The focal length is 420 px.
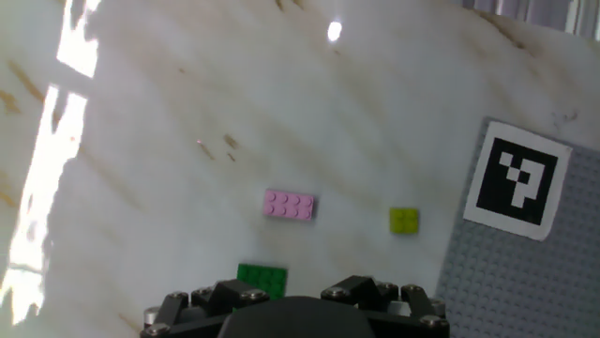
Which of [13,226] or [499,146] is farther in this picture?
[499,146]

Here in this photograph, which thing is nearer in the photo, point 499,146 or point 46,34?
point 46,34

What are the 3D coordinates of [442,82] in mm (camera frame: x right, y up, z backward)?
(97, 58, -297)

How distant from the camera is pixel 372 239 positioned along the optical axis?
0.955 feet

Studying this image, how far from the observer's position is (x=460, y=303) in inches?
11.66

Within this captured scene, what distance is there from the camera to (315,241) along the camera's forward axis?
28.7 cm

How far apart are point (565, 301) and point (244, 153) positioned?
251 millimetres

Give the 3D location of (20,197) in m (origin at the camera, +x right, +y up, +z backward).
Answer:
(-0.177, -0.020, -0.266)

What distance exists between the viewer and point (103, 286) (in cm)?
27.3

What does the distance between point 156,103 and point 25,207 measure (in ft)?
0.339

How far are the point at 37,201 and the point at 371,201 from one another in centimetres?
21.6

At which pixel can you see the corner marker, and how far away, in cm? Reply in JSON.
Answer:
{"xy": [513, 180], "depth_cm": 30.0}

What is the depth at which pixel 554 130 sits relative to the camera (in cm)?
30.6

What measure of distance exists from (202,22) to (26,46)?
0.359ft

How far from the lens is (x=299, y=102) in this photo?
0.938 ft

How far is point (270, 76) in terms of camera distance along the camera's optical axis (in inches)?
11.16

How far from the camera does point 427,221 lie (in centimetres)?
29.5
